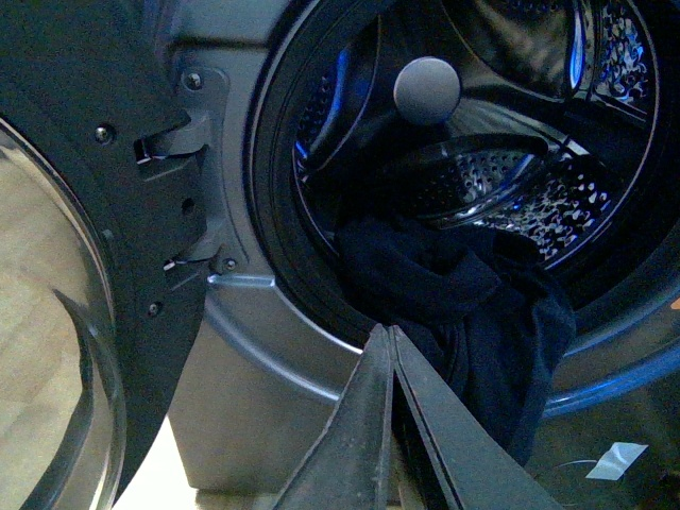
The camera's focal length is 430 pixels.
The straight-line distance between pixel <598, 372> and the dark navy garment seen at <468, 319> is 15.5cm.
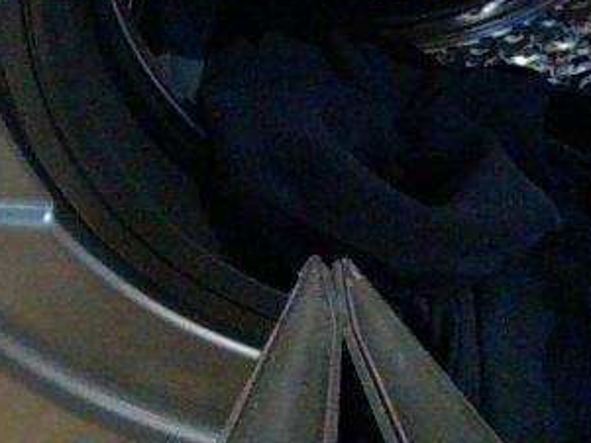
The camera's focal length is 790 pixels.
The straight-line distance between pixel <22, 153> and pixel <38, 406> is 14.6cm.
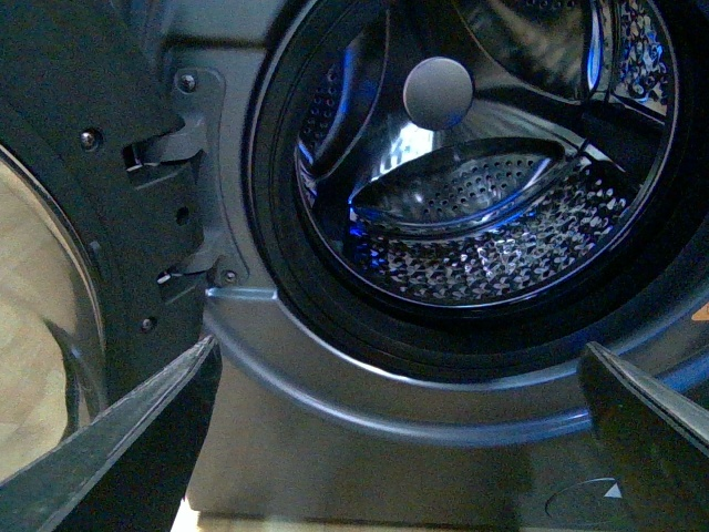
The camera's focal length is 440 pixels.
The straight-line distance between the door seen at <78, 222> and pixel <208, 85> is 11.5cm.
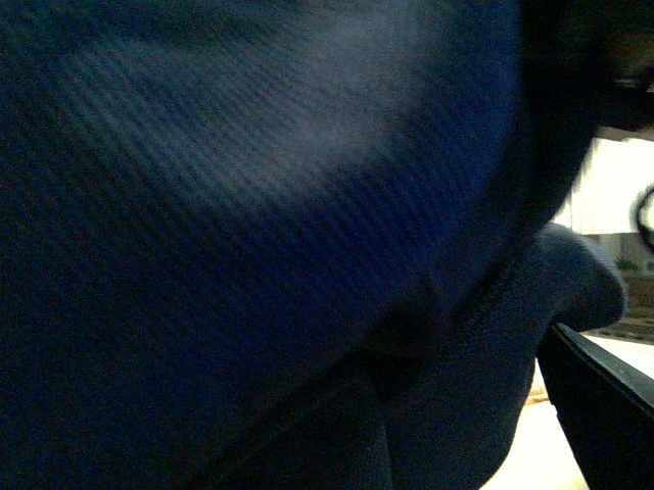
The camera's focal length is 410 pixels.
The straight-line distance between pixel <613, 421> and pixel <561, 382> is 1.4cm.
